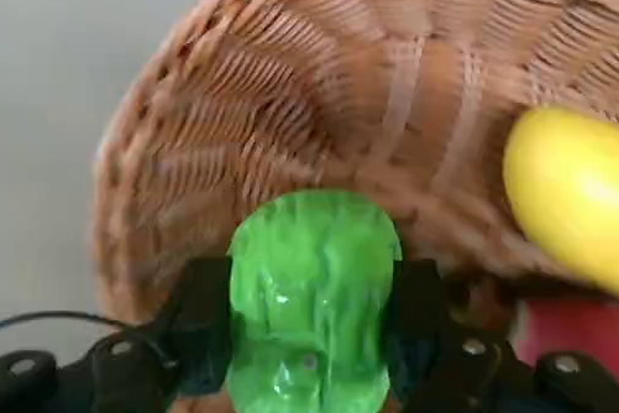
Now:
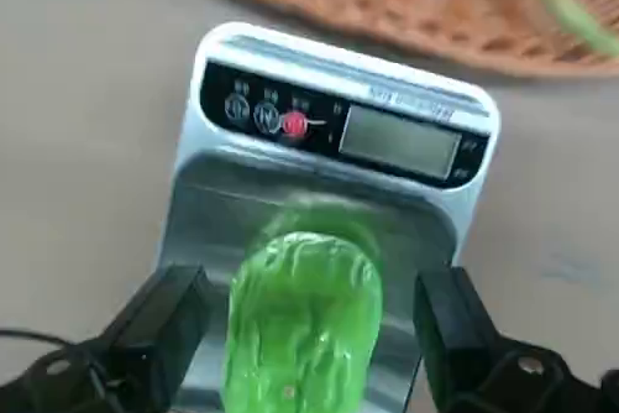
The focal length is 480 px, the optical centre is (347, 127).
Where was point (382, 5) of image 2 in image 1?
out of view
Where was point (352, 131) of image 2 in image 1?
out of view
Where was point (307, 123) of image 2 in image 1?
out of view
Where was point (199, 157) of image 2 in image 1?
out of view
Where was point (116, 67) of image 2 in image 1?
out of view
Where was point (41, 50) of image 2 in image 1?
out of view
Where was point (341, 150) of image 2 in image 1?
out of view
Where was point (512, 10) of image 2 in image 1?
out of view
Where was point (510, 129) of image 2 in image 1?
out of view
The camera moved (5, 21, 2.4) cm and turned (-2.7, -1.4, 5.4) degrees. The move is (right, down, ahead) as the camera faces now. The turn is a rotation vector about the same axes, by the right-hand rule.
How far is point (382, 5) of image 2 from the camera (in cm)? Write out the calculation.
In image 1: out of view, so can't triangulate
Depth by eye: about 17.6 cm
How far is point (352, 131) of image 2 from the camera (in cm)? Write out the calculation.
In image 1: out of view, so can't triangulate
Depth by eye: about 22.9 cm
